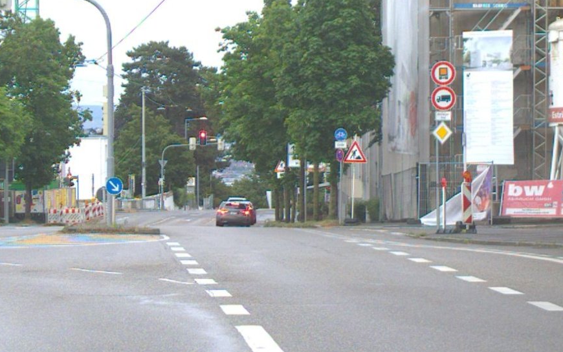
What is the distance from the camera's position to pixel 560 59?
247ft

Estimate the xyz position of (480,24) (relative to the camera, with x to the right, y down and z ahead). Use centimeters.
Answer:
(696, -527, 7835)

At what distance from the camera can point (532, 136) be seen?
72.2m

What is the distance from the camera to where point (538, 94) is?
77.1 meters

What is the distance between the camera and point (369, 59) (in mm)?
76035

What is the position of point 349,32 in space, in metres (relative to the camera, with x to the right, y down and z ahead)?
(2.33, -4.89, 76.48)

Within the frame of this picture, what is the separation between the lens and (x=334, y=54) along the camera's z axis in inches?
2987

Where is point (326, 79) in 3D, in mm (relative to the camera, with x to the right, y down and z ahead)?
(1562, -3316, 77276)

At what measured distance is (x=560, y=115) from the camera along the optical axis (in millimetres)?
75180

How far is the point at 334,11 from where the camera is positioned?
7664 centimetres

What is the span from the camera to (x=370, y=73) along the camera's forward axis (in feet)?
250

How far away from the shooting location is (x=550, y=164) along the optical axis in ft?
253
